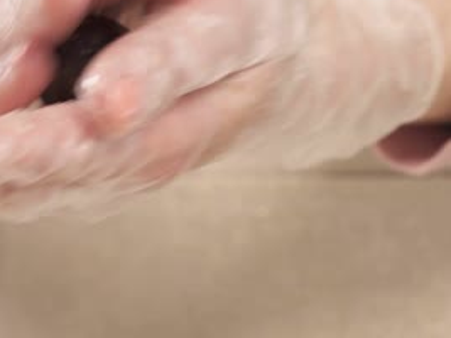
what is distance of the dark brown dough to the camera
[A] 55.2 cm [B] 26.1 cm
[A] 55.2 cm
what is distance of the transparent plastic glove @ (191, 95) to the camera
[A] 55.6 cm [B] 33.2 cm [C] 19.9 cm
[A] 55.6 cm
